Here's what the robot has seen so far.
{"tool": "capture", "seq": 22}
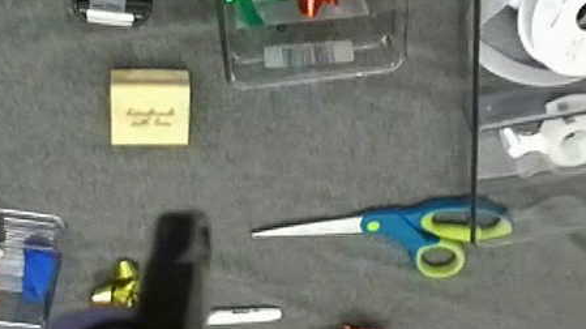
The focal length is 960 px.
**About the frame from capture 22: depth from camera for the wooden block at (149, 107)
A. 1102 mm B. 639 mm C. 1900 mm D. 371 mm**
B.

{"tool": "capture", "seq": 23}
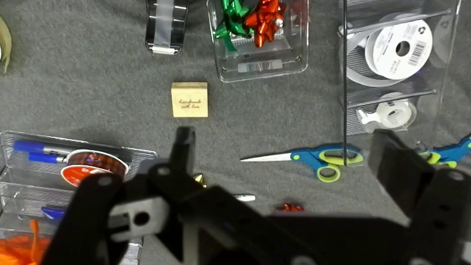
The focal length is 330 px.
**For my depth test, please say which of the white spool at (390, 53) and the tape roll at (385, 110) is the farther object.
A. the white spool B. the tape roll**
B.

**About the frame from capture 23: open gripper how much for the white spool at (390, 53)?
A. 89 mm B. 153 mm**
A.

